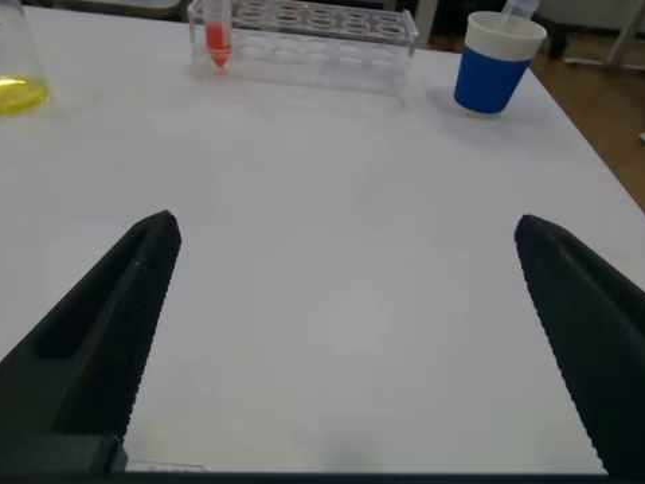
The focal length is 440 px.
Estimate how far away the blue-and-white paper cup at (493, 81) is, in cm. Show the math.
Real span ≈ 8.5 cm
Opposite edges: (486, 113), (505, 32)
Span in pixels = √((505 - 486)² + (113 - 32)²) = 83 px
Distance from the camera = focal length × real span / span in pixels = 440 × 8.5 / 83 = 45.1 cm
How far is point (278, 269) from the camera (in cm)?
29.7
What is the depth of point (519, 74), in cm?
44.9
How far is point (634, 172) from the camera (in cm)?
183.3
